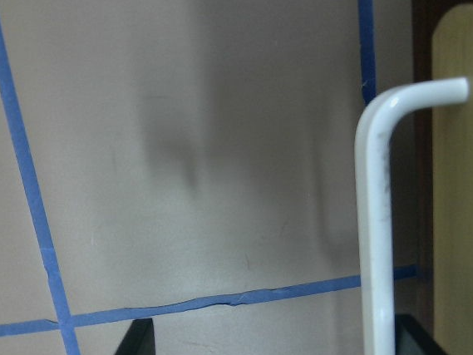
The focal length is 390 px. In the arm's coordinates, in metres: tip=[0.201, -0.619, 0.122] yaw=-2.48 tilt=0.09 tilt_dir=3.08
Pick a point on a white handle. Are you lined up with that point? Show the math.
White handle: at (379, 236)
Spot straight below the gripper: (245, 235)
Offset right in the picture ≈ 0.041 m
Offset up in the picture ≈ 0.039 m
Picture right, in the arm's axes = (cos(yaw), sin(yaw)) = (cos(-2.48), sin(-2.48)) = (-0.789, -0.614)
Picture up, in the arm's axes = (-sin(yaw), cos(yaw)) = (0.614, -0.789)
Move = offset right · picture right + offset up · picture up = 0.041 · (-0.789, -0.614) + 0.039 · (0.614, -0.789) = (-0.008, -0.056) m
New position = tip + move = (0.201, -0.619) + (-0.008, -0.056) = (0.193, -0.675) m
Length of the move = √((-0.008)² + (-0.056)²) = 0.057 m
Lined up (within 0.02 m)? 0.057 ≥ 0.02, so no
